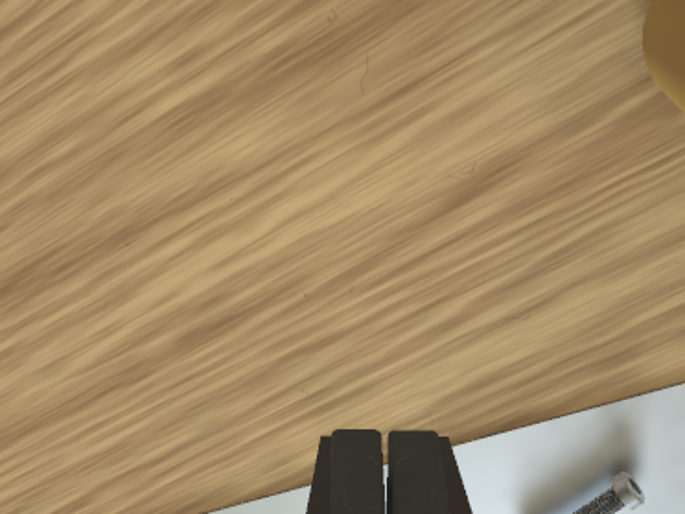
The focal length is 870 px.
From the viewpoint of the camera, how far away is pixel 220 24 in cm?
14.6

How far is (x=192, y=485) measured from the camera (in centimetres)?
18.0

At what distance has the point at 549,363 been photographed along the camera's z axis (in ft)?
0.517

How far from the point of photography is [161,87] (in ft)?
0.497

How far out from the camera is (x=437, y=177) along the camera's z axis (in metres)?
0.149

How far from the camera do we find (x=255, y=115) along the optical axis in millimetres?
150

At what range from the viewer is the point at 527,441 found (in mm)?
163
